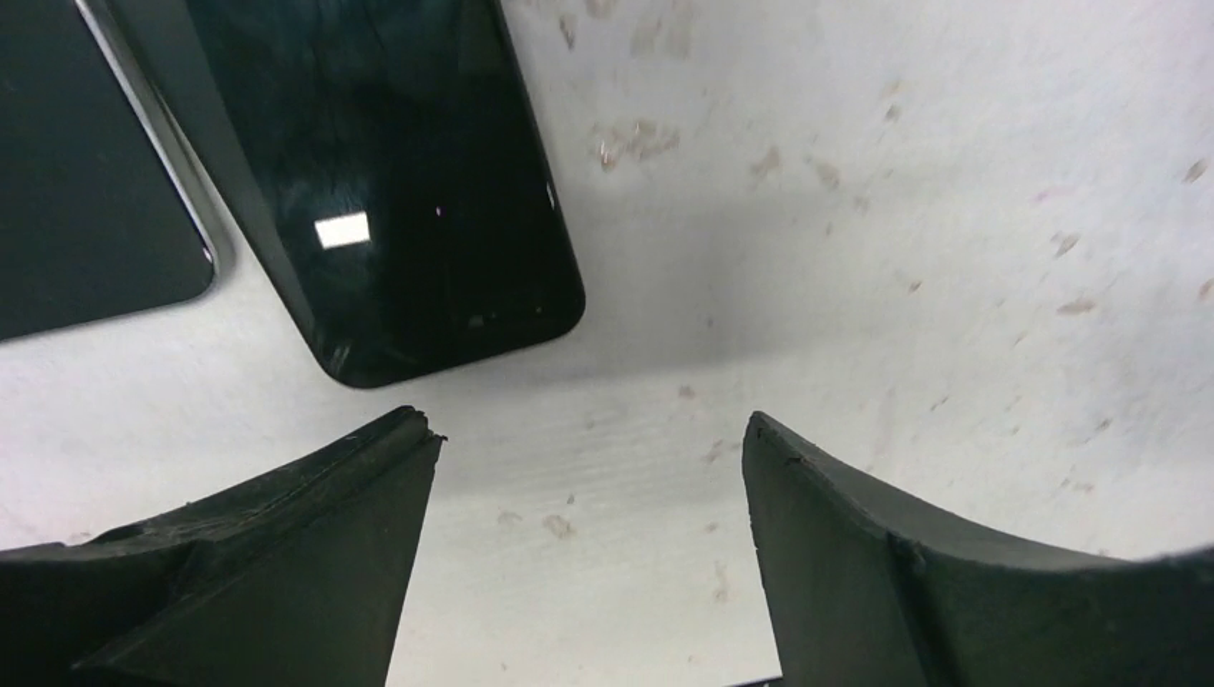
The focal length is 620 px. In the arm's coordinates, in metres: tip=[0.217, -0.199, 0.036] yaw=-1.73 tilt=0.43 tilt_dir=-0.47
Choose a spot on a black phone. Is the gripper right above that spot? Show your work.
Black phone: at (387, 186)
Going straight down, the gripper lands at: (571, 362)
Offset right in the image: about -0.043 m
Offset up in the image: about 0.052 m
Image right, in the arm's axes = (cos(yaw), sin(yaw)) = (cos(-1.73), sin(-1.73)) = (-0.159, -0.987)
Image up, in the arm's axes = (-sin(yaw), cos(yaw)) = (0.987, -0.159)
Move = offset right * image right + offset up * image up = -0.043 * (-0.159, -0.987) + 0.052 * (0.987, -0.159) = (0.058, 0.034) m
Goal = tip + move = (0.217, -0.199) + (0.058, 0.034) = (0.275, -0.165) m
Distance to move = sqrt(0.058^2 + 0.034^2) = 0.067 m
Lined up (within 0.02 m)? 0.067 >= 0.02, so no
